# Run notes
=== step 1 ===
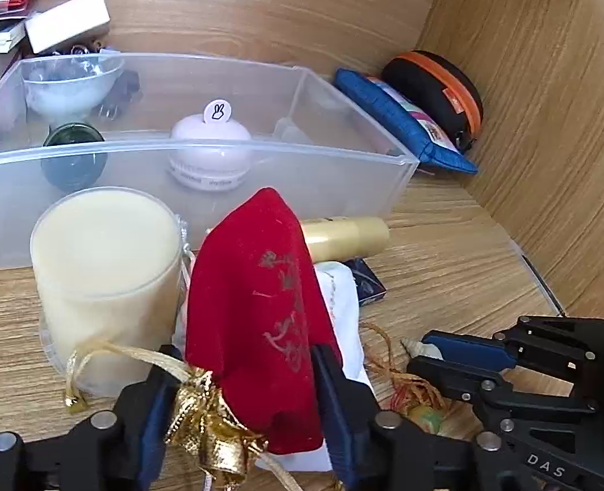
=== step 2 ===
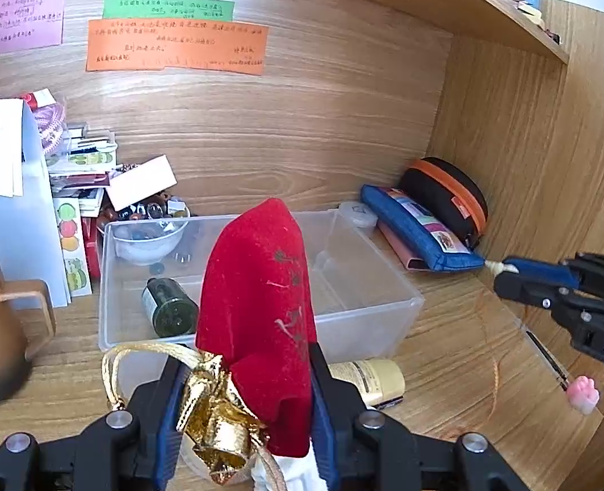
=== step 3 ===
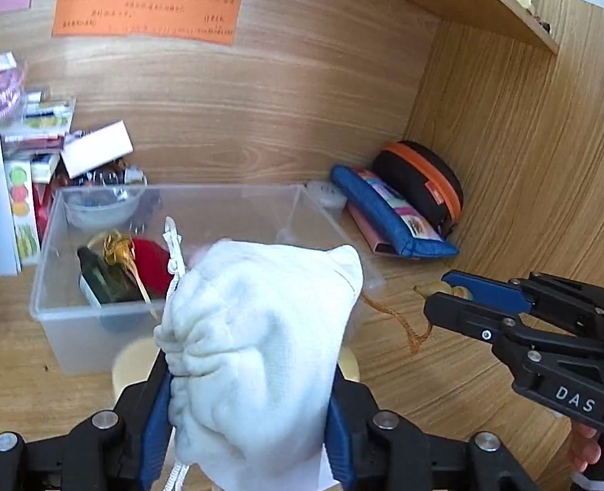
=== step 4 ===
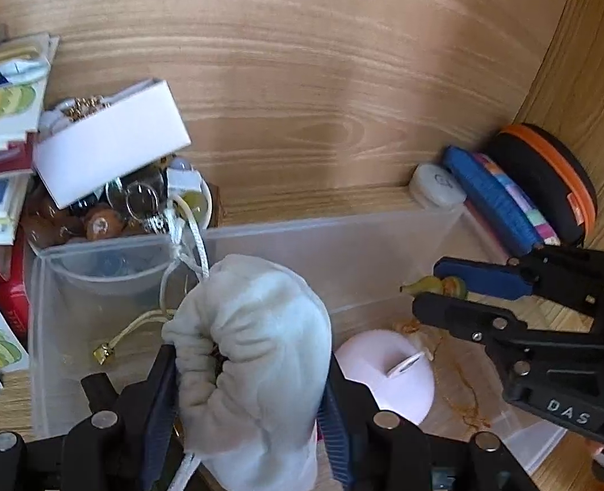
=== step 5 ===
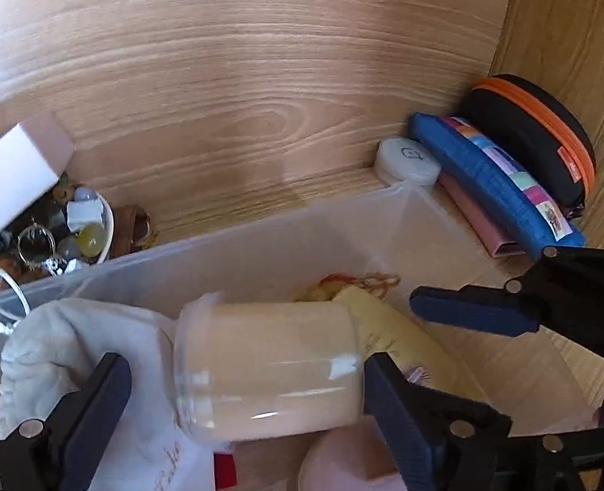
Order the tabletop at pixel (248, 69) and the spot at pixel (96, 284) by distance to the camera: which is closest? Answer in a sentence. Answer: Of the tabletop at pixel (248, 69) and the spot at pixel (96, 284), the shallower in depth is the spot at pixel (96, 284).
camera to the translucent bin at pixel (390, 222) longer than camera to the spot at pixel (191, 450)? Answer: Yes
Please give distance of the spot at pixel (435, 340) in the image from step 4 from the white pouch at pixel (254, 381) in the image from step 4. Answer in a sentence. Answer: The spot at pixel (435, 340) in the image from step 4 and the white pouch at pixel (254, 381) in the image from step 4 sit about 7.6 inches from each other.
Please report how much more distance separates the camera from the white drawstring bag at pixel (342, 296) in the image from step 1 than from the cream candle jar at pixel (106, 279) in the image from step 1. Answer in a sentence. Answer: Along the depth axis, the white drawstring bag at pixel (342, 296) in the image from step 1 lies beyond the cream candle jar at pixel (106, 279) in the image from step 1 by 2.5 inches.
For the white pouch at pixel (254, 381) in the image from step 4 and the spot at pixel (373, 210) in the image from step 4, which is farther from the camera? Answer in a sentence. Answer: As for the white pouch at pixel (254, 381) in the image from step 4 and the spot at pixel (373, 210) in the image from step 4, the farther away is the spot at pixel (373, 210) in the image from step 4.
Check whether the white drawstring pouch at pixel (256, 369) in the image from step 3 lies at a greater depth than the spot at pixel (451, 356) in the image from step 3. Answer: No
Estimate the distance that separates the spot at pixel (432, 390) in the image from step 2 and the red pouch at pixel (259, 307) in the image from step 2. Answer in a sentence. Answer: The segment joining the spot at pixel (432, 390) in the image from step 2 and the red pouch at pixel (259, 307) in the image from step 2 has a length of 11.1 inches.
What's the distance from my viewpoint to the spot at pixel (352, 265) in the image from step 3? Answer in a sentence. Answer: Along the camera's viewing axis, the spot at pixel (352, 265) in the image from step 3 is 4.9 inches out.
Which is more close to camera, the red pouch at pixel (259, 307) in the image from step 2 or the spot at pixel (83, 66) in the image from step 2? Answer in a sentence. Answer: The nearer to the camera, of the red pouch at pixel (259, 307) in the image from step 2 and the spot at pixel (83, 66) in the image from step 2, is the red pouch at pixel (259, 307) in the image from step 2.
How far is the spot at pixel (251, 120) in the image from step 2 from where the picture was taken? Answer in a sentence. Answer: The spot at pixel (251, 120) in the image from step 2 appears at a camera distance of 16.5 inches.
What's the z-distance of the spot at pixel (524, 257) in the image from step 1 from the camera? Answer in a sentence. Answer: Looking through the camera, the spot at pixel (524, 257) in the image from step 1 is about 14.2 inches away.
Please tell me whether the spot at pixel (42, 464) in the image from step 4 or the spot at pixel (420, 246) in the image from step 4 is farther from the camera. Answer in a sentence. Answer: Comparing the spot at pixel (42, 464) in the image from step 4 with the spot at pixel (420, 246) in the image from step 4, the object at greater depth is the spot at pixel (420, 246) in the image from step 4.
